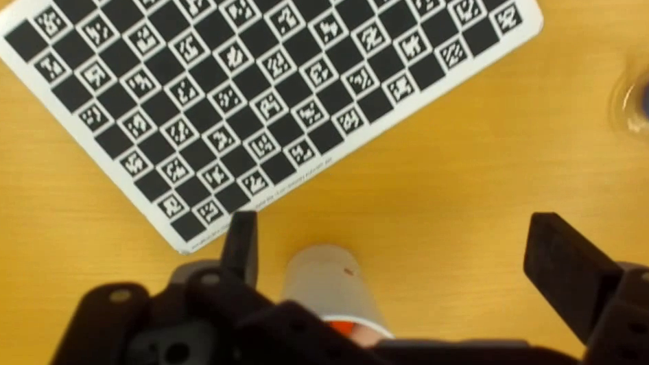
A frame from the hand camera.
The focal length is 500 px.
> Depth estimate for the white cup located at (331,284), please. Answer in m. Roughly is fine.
0.32 metres.
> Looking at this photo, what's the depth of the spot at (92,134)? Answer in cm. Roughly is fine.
33 centimetres.
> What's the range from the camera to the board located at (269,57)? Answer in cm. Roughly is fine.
32 centimetres.
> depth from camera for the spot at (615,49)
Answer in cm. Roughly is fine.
35 centimetres.
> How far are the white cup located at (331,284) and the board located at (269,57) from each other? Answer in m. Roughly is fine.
0.15 metres.
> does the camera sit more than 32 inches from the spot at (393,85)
No.
